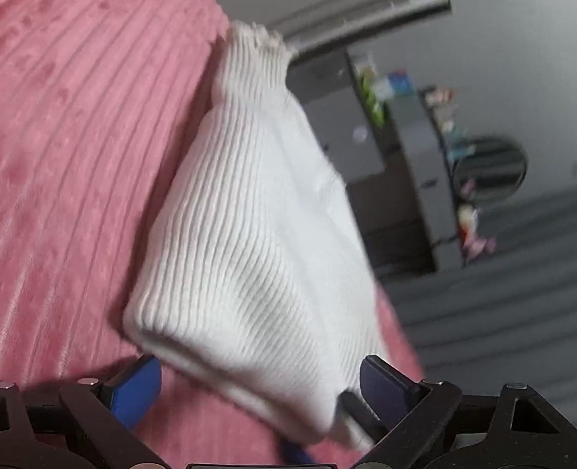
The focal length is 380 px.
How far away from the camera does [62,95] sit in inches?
5.38

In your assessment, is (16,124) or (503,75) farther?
(503,75)

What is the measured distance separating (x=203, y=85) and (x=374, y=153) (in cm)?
125.2

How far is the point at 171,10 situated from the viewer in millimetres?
243

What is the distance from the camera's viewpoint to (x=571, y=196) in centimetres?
186.2

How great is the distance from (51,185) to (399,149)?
1.500m

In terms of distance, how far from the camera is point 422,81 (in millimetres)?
1564

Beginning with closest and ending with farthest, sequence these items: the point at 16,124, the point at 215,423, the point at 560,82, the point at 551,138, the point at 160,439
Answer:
the point at 16,124, the point at 160,439, the point at 215,423, the point at 560,82, the point at 551,138

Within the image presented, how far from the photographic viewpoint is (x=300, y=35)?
1343 mm

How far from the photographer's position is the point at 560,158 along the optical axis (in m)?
1.776

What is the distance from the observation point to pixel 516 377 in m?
1.452

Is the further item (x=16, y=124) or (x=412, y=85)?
(x=412, y=85)

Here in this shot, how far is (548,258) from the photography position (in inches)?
67.10

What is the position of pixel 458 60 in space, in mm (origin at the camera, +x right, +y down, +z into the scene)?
(757, -775, 1468)

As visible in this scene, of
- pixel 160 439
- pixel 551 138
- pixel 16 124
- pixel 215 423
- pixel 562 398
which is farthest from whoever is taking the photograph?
pixel 551 138

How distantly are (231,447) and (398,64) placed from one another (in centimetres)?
167.1

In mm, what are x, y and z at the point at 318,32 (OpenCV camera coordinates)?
(120, -745, 1287)

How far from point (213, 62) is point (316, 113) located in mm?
1093

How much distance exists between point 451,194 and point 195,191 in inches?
62.87

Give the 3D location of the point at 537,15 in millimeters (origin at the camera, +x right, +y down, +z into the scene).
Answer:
(1115, -993, 1241)

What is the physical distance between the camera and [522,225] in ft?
6.276

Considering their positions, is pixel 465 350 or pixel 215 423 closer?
pixel 215 423

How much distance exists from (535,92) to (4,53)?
2027mm
